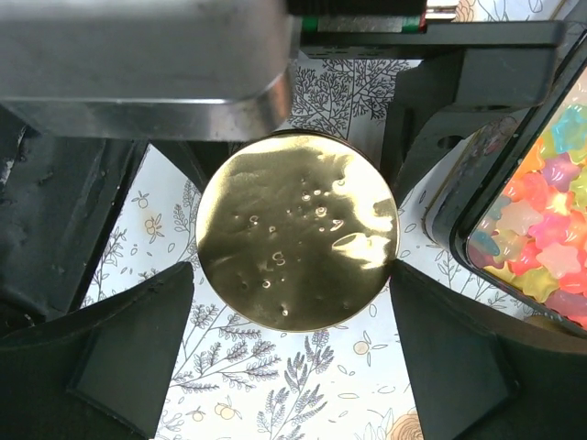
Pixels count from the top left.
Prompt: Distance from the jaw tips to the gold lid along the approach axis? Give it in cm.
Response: 0.9 cm

